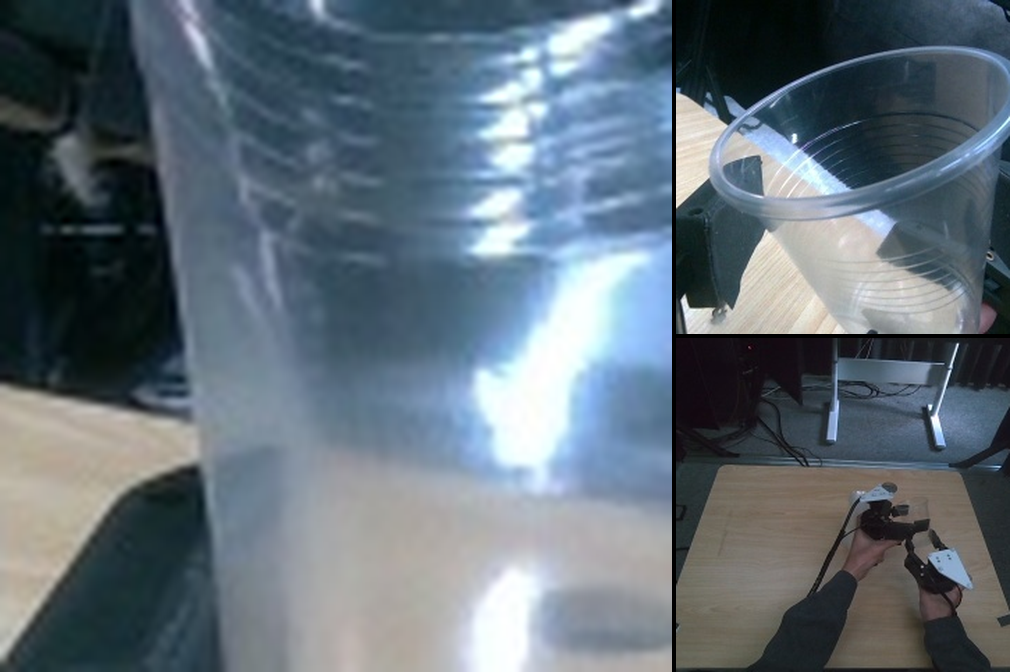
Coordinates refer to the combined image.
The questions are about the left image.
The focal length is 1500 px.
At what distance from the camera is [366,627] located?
0.085 meters

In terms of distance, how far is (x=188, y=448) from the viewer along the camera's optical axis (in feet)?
1.651

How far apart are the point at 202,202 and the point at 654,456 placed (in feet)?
0.100

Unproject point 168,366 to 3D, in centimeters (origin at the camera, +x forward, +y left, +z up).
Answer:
(215.9, 23.2, -4.8)

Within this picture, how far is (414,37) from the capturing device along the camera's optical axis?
89 mm

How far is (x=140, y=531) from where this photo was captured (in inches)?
3.79

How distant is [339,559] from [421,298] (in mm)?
16

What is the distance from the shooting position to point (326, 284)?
0.290 ft

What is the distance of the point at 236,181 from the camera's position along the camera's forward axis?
0.089 metres

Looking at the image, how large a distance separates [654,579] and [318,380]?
23 mm

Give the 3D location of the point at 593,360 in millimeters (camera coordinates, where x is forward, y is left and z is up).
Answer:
(87, -15, -1)

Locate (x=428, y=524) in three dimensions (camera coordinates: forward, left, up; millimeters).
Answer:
(86, -5, -11)

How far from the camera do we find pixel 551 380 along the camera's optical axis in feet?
0.285

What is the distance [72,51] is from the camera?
0.139 m

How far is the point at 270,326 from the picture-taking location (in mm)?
88
